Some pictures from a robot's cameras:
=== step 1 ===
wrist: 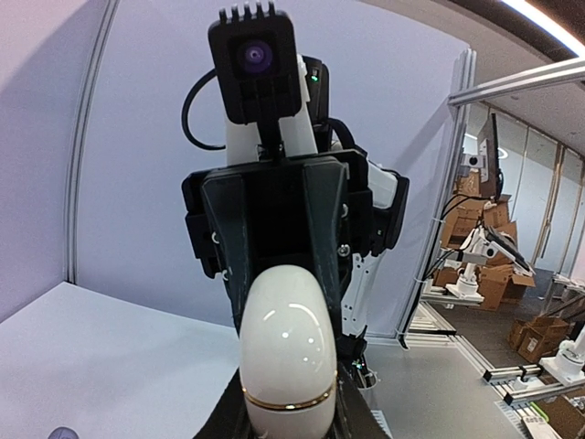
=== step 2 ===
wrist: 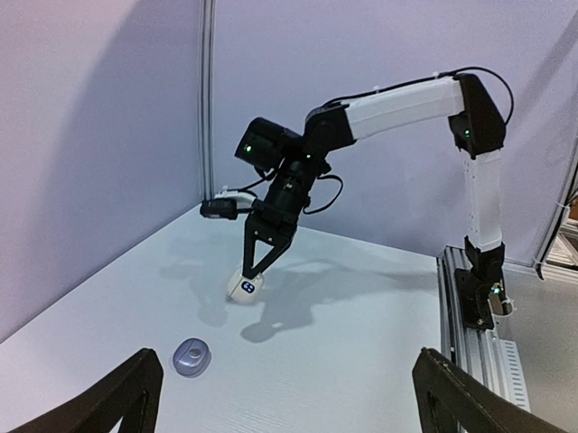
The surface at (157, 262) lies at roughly 25.0in from the camera.
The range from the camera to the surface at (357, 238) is 33.5in.
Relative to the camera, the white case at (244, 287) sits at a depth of 17.1in.
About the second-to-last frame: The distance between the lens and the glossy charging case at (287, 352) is 2.4in.
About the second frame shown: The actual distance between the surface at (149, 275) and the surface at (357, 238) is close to 21.8in.
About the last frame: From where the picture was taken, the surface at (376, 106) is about 15.4in away.
